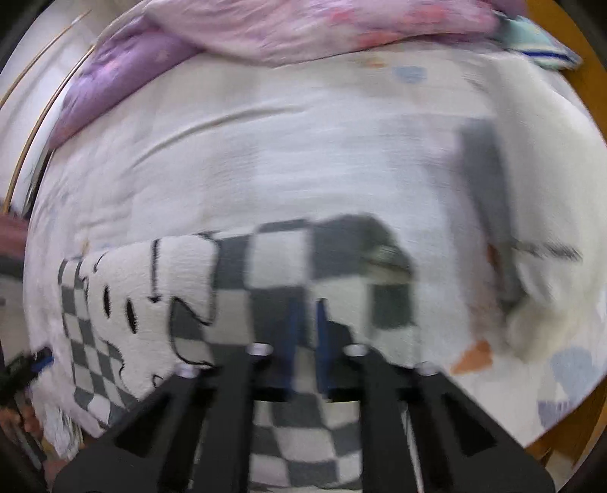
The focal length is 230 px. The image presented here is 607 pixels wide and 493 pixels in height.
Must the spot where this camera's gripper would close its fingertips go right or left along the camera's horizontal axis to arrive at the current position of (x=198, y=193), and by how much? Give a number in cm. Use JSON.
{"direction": "left", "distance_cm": 14.8}

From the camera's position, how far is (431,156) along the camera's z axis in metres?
0.259

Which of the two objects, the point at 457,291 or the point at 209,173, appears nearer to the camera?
the point at 457,291

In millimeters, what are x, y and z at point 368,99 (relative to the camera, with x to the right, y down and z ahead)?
(97, -218, 289)

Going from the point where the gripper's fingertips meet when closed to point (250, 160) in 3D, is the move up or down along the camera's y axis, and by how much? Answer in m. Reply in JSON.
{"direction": "up", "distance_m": 0.153}

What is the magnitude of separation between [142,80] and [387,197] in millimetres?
613

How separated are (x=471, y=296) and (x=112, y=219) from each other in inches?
22.86

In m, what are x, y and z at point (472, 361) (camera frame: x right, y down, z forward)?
(0.204, 0.138, 0.200)

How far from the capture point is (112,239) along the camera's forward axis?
0.322 m

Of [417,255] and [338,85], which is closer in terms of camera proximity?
[417,255]

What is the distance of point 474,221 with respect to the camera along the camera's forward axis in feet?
0.761

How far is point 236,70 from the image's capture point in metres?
0.348

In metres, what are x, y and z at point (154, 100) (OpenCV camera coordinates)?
(-0.347, -0.342, 0.387)

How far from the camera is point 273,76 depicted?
0.324 m

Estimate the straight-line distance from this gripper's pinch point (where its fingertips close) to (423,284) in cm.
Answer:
16.7

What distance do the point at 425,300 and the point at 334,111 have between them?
0.276 meters

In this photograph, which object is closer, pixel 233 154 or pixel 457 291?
pixel 457 291

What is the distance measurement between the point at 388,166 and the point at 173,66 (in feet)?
1.758

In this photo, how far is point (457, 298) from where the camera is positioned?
0.220m

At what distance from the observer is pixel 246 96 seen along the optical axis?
0.327 metres

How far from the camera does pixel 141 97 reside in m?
0.405

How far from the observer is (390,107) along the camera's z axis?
0.281m

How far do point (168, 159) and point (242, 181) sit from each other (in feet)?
0.539

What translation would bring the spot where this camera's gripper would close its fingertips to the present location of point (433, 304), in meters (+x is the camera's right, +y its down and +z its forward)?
(0.144, 0.028, 0.095)

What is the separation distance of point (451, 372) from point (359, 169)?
10.73 inches
